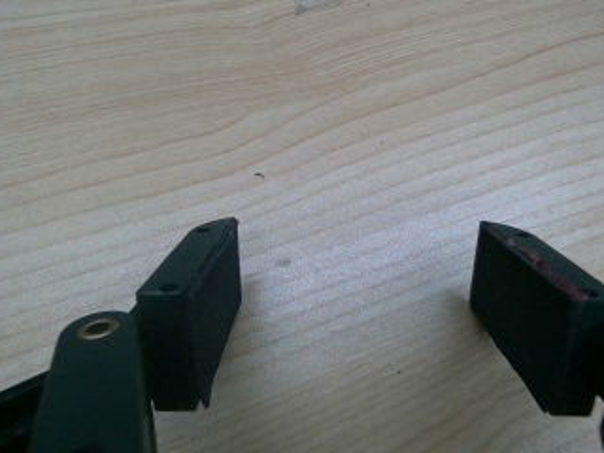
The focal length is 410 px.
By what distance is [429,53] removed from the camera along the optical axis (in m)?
0.158

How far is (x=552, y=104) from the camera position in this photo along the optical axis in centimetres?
14.4

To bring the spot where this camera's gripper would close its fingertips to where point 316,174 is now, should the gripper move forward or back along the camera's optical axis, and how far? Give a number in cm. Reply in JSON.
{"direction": "forward", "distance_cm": 1.8}

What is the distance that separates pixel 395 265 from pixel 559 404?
0.181 ft

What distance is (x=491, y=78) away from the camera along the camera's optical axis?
15.1cm

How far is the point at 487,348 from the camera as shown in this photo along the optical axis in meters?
0.104

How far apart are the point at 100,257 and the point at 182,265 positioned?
0.057 m

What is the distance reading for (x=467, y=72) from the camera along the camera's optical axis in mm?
152

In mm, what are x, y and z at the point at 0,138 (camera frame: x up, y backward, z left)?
(29, -140, 101)

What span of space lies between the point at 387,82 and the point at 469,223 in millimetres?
63

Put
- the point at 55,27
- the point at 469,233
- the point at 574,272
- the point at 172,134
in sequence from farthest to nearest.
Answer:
the point at 55,27
the point at 172,134
the point at 469,233
the point at 574,272

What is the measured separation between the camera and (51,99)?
5.86 inches

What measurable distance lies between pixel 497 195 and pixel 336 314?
0.210 ft

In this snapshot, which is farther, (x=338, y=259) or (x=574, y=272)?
(x=338, y=259)

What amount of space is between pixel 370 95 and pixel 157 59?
8.2 cm

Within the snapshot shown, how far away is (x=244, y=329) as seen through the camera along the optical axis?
0.356 feet

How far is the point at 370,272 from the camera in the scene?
11.5cm

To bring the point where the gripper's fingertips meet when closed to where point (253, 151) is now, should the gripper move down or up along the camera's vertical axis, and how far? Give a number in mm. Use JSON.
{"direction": "up", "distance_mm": 32}

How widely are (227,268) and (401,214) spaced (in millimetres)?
61

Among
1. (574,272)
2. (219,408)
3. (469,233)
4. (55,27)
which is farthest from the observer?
(55,27)

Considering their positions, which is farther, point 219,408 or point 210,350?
point 219,408

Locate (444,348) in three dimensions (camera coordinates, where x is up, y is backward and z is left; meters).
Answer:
(-0.032, -0.105, -0.037)

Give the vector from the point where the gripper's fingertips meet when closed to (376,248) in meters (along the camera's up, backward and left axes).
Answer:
(0.001, -0.006, -0.008)

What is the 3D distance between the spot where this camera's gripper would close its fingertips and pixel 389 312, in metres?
0.019

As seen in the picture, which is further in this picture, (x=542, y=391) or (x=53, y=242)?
(x=53, y=242)

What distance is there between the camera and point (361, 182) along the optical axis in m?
0.130

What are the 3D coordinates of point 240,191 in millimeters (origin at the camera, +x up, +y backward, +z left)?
(11, -129, 19)
